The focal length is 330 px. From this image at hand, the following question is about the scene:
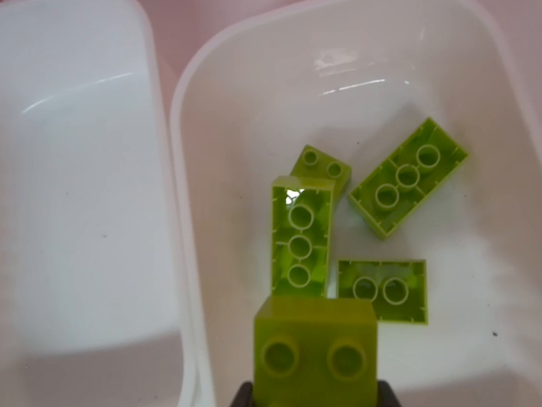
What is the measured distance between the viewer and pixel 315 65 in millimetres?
198

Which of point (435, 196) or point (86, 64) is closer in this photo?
point (435, 196)

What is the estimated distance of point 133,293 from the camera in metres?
0.22

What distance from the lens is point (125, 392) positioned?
0.686 ft

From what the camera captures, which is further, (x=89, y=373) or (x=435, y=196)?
(x=89, y=373)

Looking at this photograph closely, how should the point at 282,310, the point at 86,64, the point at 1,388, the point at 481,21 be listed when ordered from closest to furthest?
the point at 282,310
the point at 481,21
the point at 1,388
the point at 86,64

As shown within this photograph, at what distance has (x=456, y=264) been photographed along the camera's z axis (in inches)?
7.18

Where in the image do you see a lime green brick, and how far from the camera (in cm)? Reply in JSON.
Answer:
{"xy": [316, 337], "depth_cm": 7.9}

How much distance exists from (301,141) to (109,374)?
18.3cm

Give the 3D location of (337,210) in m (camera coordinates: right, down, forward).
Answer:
(0.042, 0.004, 0.203)

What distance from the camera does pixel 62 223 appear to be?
24.4cm

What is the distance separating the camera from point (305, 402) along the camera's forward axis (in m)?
0.08

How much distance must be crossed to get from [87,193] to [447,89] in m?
0.24

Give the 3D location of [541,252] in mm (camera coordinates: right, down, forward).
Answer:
(124, 21, 136)

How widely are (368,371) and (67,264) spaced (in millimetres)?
224

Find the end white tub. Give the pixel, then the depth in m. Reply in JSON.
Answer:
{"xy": [532, 206], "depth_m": 0.136}

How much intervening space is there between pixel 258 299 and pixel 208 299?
5.2 cm

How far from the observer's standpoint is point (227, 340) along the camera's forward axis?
6.18 inches

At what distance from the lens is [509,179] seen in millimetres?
150
